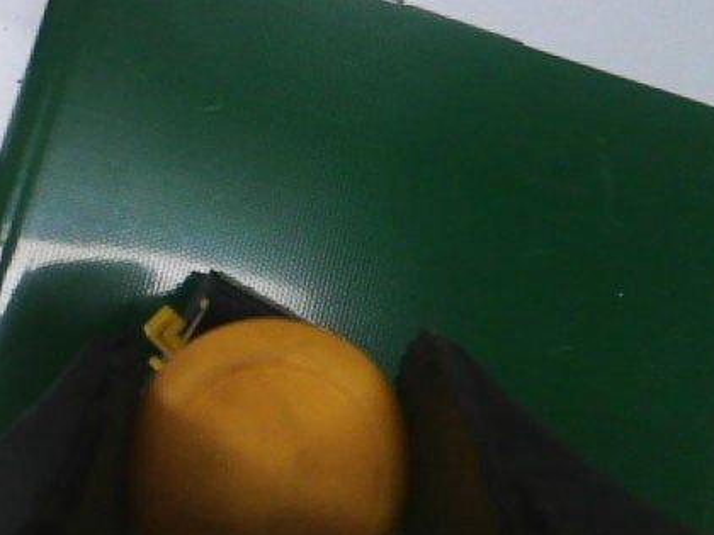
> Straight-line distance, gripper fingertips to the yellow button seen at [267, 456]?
12 millimetres
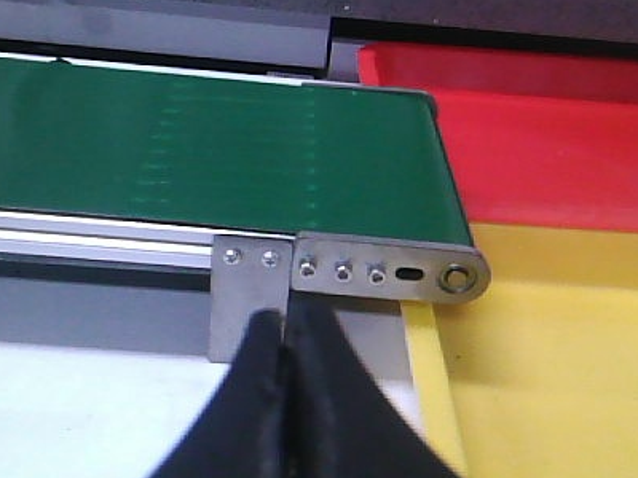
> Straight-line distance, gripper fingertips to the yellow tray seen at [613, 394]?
279 millimetres
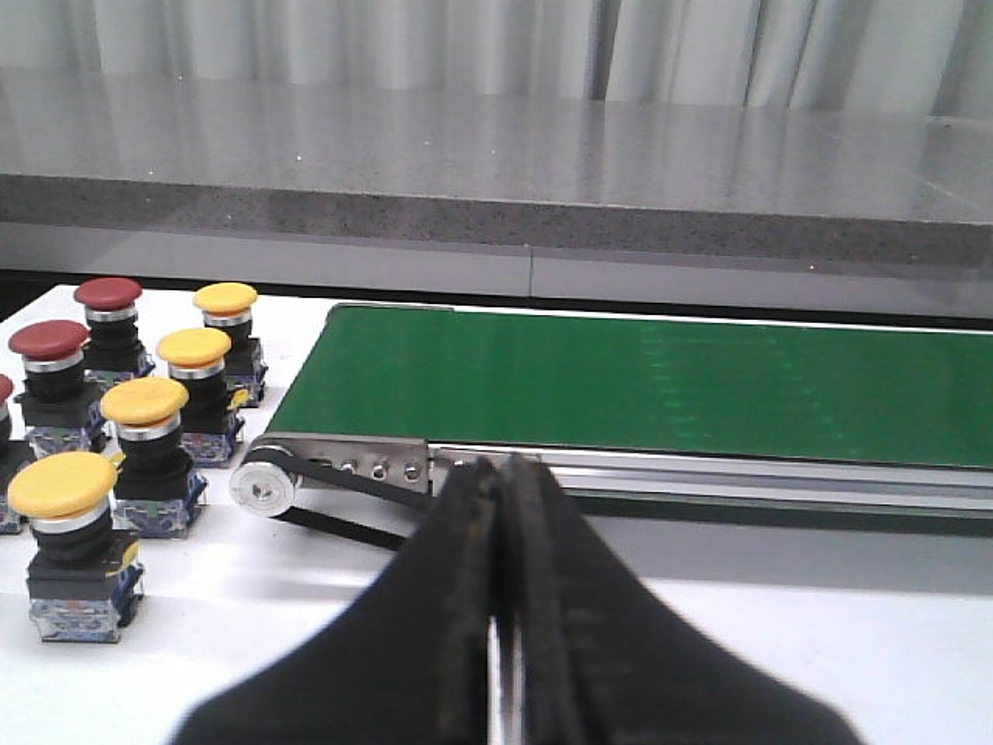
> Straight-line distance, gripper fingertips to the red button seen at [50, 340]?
383 millimetres
